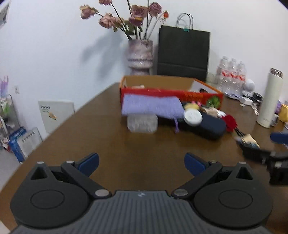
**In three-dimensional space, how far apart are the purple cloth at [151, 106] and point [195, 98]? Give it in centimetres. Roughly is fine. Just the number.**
16

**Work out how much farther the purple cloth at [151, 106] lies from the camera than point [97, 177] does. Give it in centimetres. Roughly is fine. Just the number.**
12

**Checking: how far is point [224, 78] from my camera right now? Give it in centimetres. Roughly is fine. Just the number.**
64

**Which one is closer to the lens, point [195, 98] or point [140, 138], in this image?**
point [140, 138]

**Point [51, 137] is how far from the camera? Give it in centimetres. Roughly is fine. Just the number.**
26

